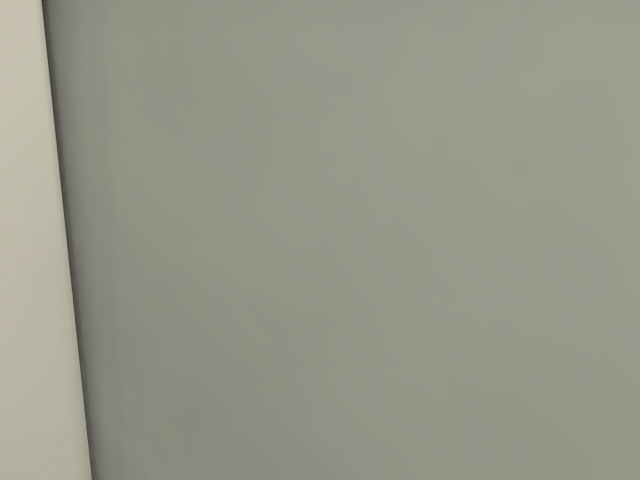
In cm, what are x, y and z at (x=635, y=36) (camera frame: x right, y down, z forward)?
(7.8, -5.0, 12.2)

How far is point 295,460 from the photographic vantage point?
0.285 m

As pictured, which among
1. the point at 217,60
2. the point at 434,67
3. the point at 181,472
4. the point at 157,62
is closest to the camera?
the point at 434,67

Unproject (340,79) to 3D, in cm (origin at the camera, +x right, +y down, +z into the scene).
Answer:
(0.7, -5.8, 17.9)

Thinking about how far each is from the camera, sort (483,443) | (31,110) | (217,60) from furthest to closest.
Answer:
(31,110) → (217,60) → (483,443)

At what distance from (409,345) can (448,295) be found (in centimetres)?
3.2

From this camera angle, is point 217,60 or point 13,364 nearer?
point 217,60

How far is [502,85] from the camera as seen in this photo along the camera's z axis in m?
0.145

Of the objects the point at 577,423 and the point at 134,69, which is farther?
the point at 134,69

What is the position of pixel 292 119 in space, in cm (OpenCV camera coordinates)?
(-1.1, -4.9, 20.0)

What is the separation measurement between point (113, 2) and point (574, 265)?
0.240 metres

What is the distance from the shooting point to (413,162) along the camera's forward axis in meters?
0.172

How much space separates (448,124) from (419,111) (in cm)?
1.1

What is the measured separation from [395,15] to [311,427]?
20.3 centimetres

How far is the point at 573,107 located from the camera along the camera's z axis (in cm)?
13.6

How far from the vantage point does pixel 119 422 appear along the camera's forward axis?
0.448 metres

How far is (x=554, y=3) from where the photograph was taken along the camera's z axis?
0.427 ft

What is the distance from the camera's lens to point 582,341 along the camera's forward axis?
156mm

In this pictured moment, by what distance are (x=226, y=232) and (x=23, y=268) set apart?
20.3 cm

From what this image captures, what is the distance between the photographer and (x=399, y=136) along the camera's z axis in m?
0.172

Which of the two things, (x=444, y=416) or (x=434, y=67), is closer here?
(x=434, y=67)

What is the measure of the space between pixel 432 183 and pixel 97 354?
1.188 feet

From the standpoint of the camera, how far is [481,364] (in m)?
0.183
